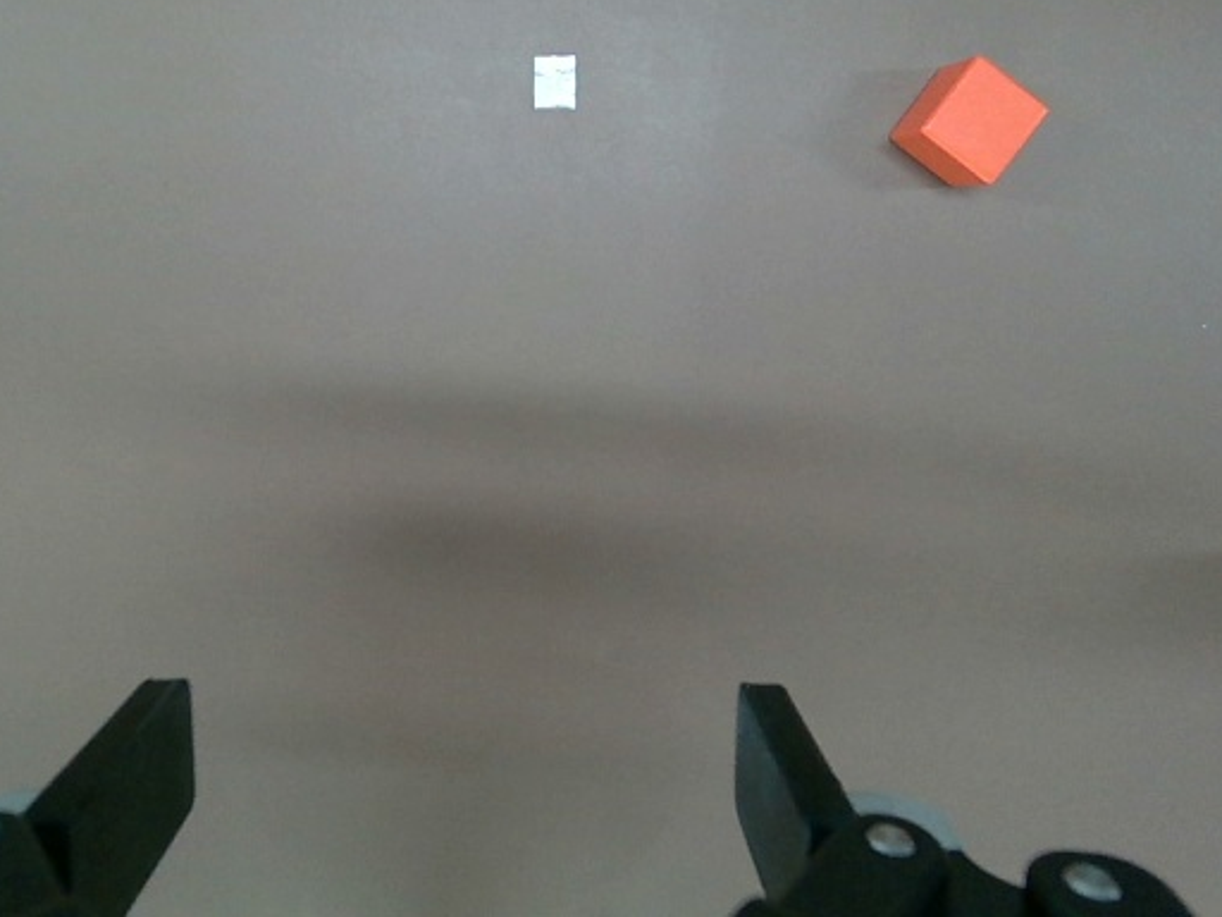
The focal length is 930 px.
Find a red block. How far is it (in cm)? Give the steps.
Position in the image: (972, 118)
Edge pixels: (924, 88), (1016, 157)
Size in pixels = √((1016 - 924)² + (157 - 88)²) = 115 px
Real size ≈ 6.2 cm
Distance from the camera = focal length · real size / size in pixels = 930 · 6.2 / 115 = 50.1 cm
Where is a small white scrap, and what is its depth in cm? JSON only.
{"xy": [552, 70], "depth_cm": 53.1}
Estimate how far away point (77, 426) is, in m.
0.572
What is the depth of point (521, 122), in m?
0.536
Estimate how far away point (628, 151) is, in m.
0.537
